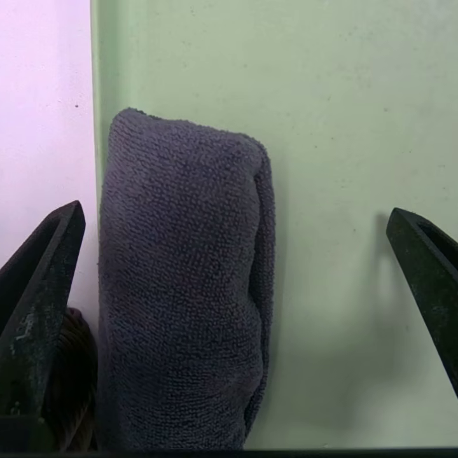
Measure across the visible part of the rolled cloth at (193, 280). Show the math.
Actual size ≈ 5.2 cm
Opposite edges: (99, 279), (273, 282)
Size in the image = sqrt((273 - 99)^2 + (282 - 279)^2) = 174 px
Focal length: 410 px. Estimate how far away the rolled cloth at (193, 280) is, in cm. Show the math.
Depth = focal length * actual size / size in the image = 410 * 5.2 / 174 = 12.3 cm
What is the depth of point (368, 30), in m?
0.120
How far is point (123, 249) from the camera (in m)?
0.116
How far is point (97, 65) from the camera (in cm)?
15.5
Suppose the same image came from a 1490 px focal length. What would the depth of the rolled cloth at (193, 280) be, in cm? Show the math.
Depth = focal length * actual size / size in the image = 1490 * 5.2 / 174 = 44.5 cm
